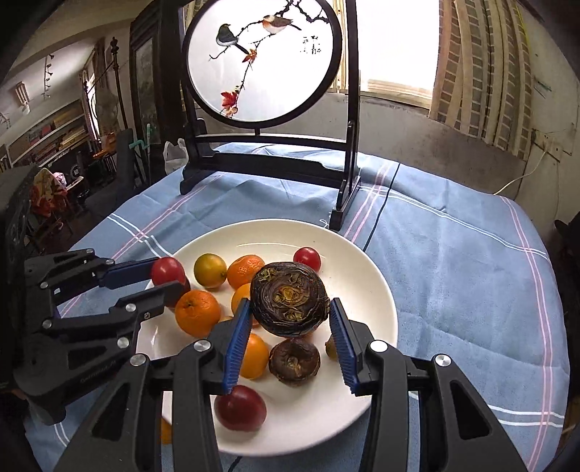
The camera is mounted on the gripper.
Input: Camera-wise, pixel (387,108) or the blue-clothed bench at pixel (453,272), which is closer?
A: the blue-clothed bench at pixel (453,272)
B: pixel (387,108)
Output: A
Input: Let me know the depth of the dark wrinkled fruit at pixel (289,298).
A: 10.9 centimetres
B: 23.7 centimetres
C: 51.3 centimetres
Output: A
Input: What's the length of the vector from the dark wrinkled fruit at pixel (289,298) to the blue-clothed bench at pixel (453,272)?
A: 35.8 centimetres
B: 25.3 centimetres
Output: B
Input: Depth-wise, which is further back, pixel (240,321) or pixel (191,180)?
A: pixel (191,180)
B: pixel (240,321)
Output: A
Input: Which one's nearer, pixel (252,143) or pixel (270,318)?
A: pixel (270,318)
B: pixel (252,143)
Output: A
